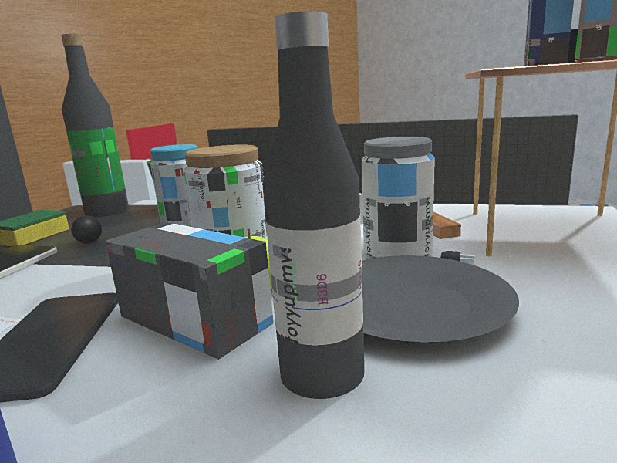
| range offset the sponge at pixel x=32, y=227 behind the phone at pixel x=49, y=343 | 298 millimeters. |
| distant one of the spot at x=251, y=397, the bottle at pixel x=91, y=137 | The bottle at pixel x=91, y=137. |
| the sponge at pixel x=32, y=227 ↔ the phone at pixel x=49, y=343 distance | 371 millimeters. |
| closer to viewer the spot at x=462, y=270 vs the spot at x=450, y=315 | The spot at x=450, y=315. |
